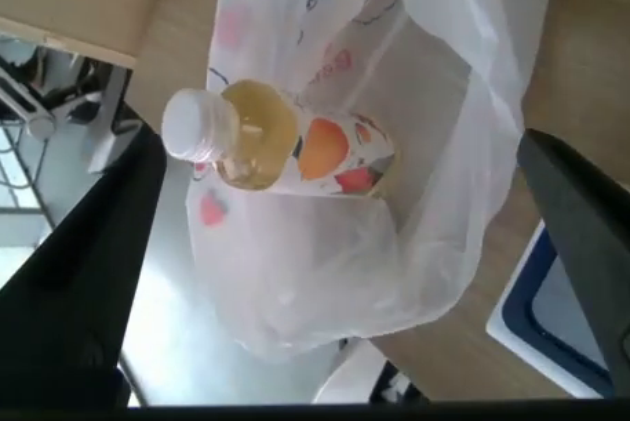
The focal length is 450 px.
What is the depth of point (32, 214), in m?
2.579
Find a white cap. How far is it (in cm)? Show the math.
Position in the image: (200, 118)
Edges: (163, 120), (235, 132)
Span in the image = √((235 - 163)² + (132 - 120)²) = 73 px
Real span ≈ 3.9 cm
Distance from the camera = focal length · real span / span in the image = 450 · 3.9 / 73 = 24.0 cm
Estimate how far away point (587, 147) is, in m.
0.253
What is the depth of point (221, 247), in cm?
33.6
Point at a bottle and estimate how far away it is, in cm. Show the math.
Position in the image: (283, 149)
Edges: (262, 190), (291, 99)
Span in the image = √((291 - 262)² + (190 - 99)²) = 96 px
Real span ≈ 5.8 cm
Distance from the camera = focal length · real span / span in the image = 450 · 5.8 / 96 = 27.2 cm
